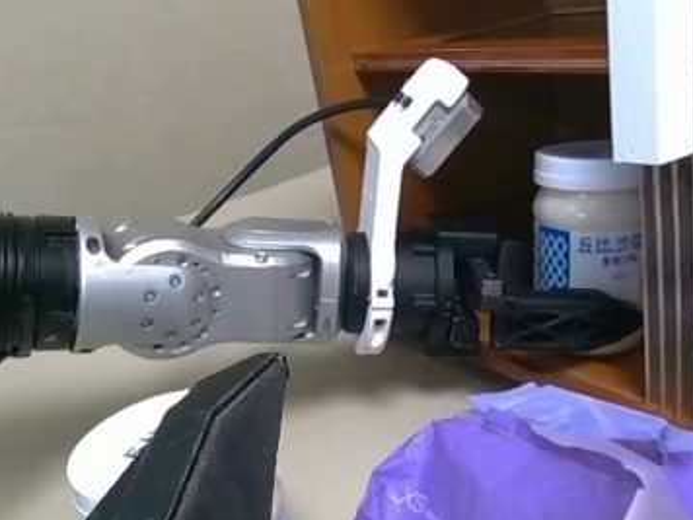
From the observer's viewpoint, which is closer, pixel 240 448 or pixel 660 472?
pixel 240 448

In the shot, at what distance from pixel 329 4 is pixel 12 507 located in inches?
10.93

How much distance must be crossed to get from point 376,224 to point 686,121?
0.415ft

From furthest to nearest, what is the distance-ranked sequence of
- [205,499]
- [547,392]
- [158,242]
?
[158,242]
[547,392]
[205,499]

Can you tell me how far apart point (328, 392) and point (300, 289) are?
0.296ft

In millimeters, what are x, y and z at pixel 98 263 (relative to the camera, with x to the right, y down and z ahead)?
(-93, 2, 294)

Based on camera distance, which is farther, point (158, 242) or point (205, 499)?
point (158, 242)

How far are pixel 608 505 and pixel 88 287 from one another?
20.5cm

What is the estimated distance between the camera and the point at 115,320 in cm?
30.2

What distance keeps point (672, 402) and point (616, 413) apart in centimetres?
7.6

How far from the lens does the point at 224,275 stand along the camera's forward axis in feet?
1.01

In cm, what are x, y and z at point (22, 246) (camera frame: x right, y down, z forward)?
(-11.9, -0.5, 28.9)

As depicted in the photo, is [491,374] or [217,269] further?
[491,374]

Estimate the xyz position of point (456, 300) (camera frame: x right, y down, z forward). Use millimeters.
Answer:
(49, 18, 333)

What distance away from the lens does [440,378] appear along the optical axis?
1.287ft

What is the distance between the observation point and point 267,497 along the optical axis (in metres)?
0.10

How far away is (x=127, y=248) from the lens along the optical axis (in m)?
0.30

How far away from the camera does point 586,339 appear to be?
0.32 m

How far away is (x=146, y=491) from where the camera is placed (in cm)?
7.6

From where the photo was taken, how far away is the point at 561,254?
0.32m

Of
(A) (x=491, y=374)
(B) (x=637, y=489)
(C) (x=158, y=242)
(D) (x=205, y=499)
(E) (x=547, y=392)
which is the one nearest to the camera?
(D) (x=205, y=499)

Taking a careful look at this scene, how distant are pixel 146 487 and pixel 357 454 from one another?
0.888 feet

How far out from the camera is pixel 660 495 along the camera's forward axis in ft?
0.59
